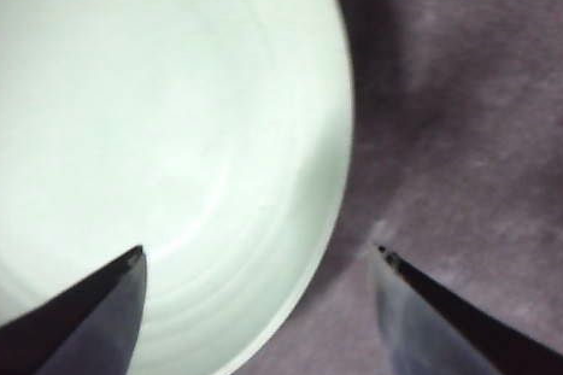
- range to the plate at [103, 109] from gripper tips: 10.3 cm
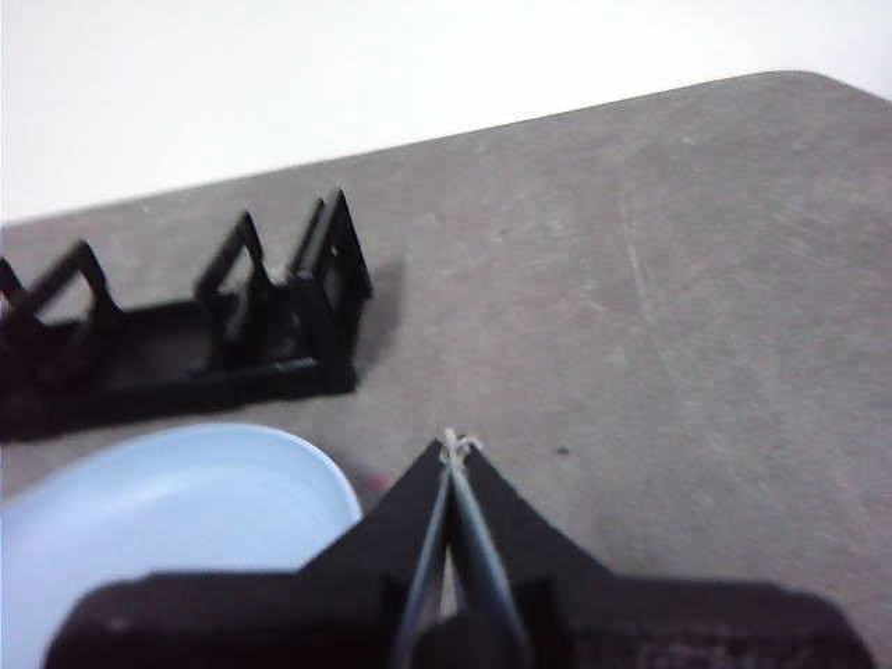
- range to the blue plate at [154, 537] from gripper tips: 22.6 cm
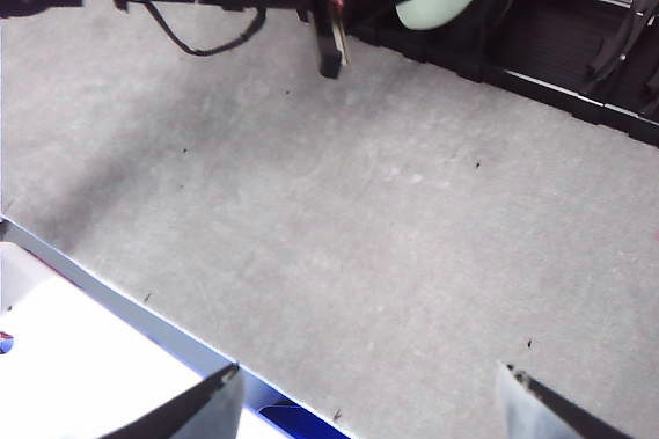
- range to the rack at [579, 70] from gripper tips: 42.8 cm
